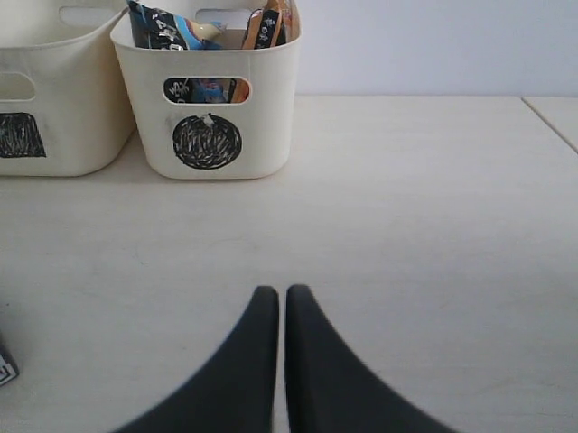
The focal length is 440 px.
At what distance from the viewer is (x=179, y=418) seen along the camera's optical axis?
0.06 metres

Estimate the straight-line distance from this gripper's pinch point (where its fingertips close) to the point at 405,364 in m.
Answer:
0.21

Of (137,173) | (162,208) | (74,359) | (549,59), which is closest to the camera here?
(74,359)

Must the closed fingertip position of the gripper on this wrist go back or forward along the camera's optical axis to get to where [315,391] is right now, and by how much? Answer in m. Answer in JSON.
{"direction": "back", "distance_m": 0.050}

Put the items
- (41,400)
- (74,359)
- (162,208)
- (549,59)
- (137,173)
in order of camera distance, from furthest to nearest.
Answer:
1. (549,59)
2. (137,173)
3. (162,208)
4. (74,359)
5. (41,400)

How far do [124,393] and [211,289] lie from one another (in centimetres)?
9.7

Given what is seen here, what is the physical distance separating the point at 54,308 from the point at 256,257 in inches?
6.18

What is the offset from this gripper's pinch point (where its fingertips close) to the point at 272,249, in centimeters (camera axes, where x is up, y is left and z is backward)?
(-1.3, 1.3, -27.1)

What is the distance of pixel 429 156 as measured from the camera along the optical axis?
523 mm

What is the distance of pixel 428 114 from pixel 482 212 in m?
0.22

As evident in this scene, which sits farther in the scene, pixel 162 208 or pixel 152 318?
pixel 162 208

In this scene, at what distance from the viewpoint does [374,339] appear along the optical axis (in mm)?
315

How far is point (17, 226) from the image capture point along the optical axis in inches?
16.23

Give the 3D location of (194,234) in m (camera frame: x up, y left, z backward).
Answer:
(-0.033, 0.085, -0.407)

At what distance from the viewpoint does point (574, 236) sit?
40.8 cm

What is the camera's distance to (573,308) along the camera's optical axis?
1.118 ft

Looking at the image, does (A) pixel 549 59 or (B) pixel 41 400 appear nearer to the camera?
(B) pixel 41 400

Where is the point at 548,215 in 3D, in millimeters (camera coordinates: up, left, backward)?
(-16, -252, -434)

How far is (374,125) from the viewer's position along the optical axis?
0.59 m

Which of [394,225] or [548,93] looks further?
[548,93]

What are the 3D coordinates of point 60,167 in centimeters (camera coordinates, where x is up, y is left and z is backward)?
(3.2, 23.5, -46.4)

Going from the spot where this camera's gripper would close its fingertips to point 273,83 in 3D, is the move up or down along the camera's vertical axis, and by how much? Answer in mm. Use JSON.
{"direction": "up", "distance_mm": 138}

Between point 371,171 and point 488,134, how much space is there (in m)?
0.18

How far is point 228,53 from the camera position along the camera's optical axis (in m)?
0.38

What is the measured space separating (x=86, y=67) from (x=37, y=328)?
0.24 m

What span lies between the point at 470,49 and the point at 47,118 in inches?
21.23

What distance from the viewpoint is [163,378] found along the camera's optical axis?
28.9 cm
